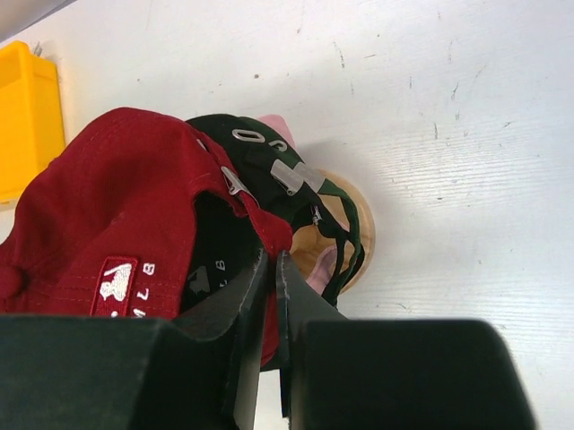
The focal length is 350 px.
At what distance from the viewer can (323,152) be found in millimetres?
414

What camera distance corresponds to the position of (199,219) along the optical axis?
0.187 meters

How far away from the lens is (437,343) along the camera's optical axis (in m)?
0.032

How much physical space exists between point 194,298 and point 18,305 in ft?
0.392

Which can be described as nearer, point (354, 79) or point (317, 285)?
point (317, 285)

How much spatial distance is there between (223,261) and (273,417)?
357 millimetres

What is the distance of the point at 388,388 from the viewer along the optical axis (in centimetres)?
3.0

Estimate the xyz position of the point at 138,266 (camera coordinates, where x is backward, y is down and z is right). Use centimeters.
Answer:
(-18.3, 2.4, -7.8)

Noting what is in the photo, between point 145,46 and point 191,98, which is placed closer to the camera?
point 191,98

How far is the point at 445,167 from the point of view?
0.360m

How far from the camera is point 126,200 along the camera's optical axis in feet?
0.645

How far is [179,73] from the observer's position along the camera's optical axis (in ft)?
1.639

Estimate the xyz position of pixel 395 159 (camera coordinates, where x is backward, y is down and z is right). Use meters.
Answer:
(-0.380, -0.066, 0.118)

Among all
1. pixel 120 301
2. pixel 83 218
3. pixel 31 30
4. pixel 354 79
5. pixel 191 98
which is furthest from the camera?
pixel 31 30

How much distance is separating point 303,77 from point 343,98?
0.059m

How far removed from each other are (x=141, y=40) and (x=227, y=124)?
1.357ft

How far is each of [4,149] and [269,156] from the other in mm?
729

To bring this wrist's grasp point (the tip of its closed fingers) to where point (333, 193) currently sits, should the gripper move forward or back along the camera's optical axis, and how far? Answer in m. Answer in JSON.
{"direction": "forward", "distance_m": 0.076}

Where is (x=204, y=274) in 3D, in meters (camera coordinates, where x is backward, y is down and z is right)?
(-0.189, 0.029, -0.045)

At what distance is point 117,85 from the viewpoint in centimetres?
55.3

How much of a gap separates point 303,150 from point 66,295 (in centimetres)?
29.9

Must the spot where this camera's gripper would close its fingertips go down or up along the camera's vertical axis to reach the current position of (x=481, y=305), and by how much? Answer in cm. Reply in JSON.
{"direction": "down", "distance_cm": 6.9}

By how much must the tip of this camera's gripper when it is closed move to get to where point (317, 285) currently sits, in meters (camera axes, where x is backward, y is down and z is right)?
(-0.077, 0.025, 0.025)

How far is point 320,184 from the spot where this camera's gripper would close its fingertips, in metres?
0.094

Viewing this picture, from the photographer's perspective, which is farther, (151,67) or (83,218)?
(151,67)

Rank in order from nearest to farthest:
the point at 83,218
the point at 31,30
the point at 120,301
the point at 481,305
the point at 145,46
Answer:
the point at 120,301
the point at 83,218
the point at 481,305
the point at 145,46
the point at 31,30

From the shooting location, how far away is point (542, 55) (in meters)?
0.321
